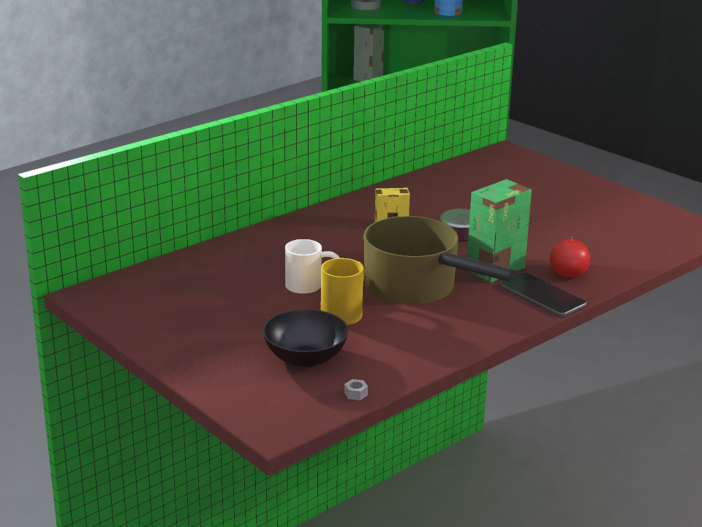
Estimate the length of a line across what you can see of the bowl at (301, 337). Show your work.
True size ≈ 13.6 cm
Opposite edges: (264, 337), (346, 337)
Size in the image = 346 − 264 = 82 px
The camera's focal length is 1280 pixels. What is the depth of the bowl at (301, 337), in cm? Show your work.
Distance = focal length × true size ÷ size in the image = 1280 × 13.6 ÷ 82 = 212.3 cm
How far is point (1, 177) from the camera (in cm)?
481.7
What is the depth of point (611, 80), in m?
5.03
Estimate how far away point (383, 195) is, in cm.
251.3
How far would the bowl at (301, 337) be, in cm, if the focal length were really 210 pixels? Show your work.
Distance = focal length × true size ÷ size in the image = 210 × 13.6 ÷ 82 = 34.8 cm
